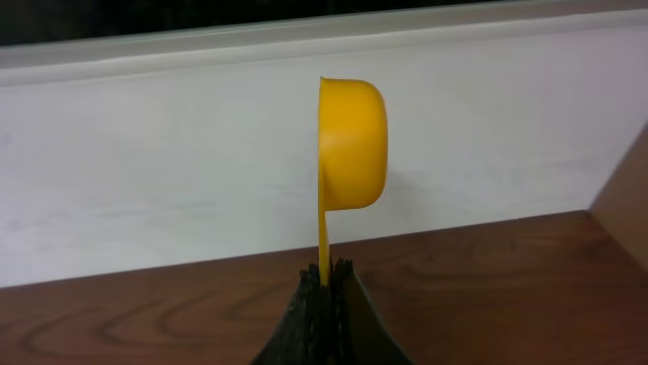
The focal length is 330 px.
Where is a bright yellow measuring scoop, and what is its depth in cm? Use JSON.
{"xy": [351, 104], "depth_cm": 11.2}
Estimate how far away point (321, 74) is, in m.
0.397
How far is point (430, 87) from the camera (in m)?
0.427
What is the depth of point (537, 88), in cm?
44.8
